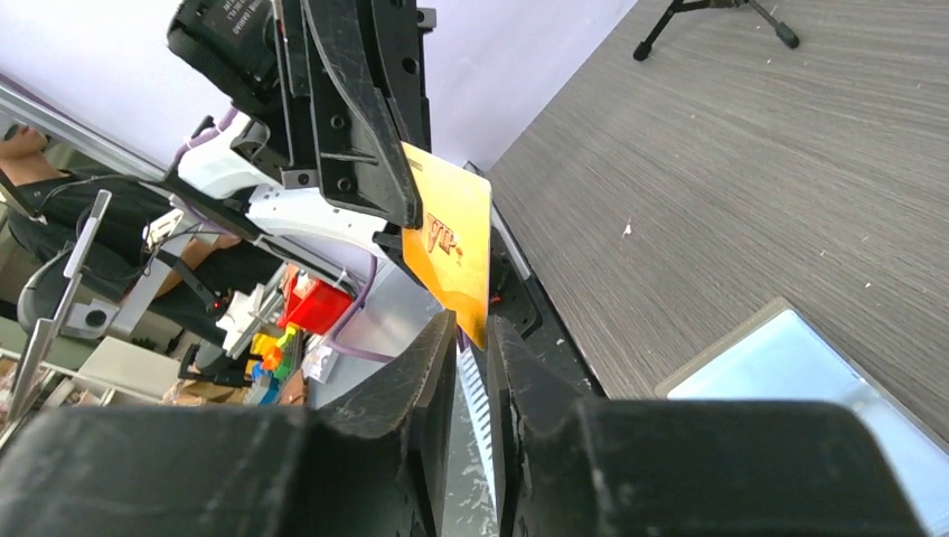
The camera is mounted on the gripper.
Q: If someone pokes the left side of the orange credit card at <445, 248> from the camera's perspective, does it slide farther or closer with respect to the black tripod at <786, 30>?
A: closer
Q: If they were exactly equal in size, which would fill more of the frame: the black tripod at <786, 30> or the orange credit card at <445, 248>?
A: the orange credit card
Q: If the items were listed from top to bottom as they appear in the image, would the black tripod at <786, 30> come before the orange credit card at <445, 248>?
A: yes
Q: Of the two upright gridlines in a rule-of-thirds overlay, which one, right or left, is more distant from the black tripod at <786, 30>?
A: left
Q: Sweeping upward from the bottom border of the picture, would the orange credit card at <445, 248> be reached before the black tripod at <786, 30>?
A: yes
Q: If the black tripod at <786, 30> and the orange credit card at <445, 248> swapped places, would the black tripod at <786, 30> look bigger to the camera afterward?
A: yes
